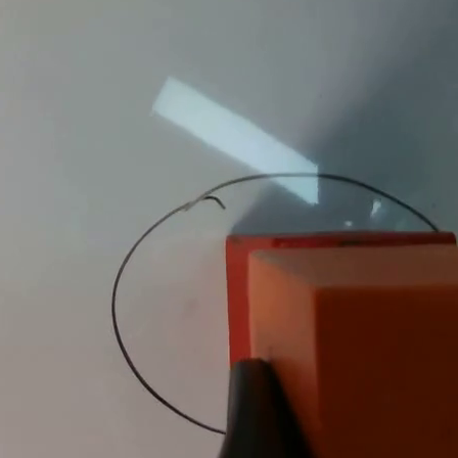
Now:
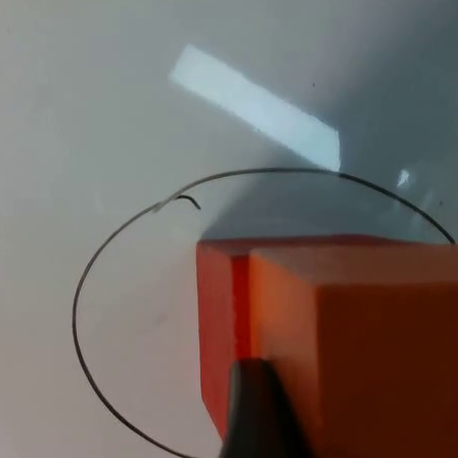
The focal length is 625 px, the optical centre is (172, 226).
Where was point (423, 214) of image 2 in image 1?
[419, 214]
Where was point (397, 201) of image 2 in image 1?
[396, 203]
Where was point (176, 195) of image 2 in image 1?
[203, 196]
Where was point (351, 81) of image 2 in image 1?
[353, 97]
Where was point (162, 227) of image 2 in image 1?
[192, 225]
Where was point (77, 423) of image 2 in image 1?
[117, 404]
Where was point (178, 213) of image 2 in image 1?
[205, 212]
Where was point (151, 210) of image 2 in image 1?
[182, 209]
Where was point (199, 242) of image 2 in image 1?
[229, 237]
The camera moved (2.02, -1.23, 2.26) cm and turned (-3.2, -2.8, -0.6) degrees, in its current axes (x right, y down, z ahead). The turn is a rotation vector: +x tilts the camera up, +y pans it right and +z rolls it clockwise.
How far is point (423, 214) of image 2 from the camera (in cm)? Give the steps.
Match in image 1: (419, 214)
Lens distortion: small
With the camera's turn undone = (419, 214) rotated by (3.2, 2.8, 0.6) degrees = (456, 181)
Parallax in x = 456 − 423 = 33 px
Pixels from centre = 456 − 172 = 284 px
Depth = (focal length × move right − pixels from centre × move ahead) / parallax = (625 × 2.02 − 284 × 2.26) / 33 = (1262.5 − 641.84) / 33 = 620.66 / 33 = 18.8 cm
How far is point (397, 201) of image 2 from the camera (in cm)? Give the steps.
Match in image 1: (396, 203)
Lens distortion: small
With the camera's turn undone = (396, 203) rotated by (3.2, 2.8, 0.6) degrees = (432, 170)
Parallax in x = 432 − 397 = 35 px
Pixels from centre = 432 − 172 = 260 px
Depth = (focal length × move right − pixels from centre × move ahead) / parallax = (625 × 2.02 − 260 × 2.26) / 35 = (1262.5 − 587.6) / 35 = 674.9 / 35 = 19.3 cm
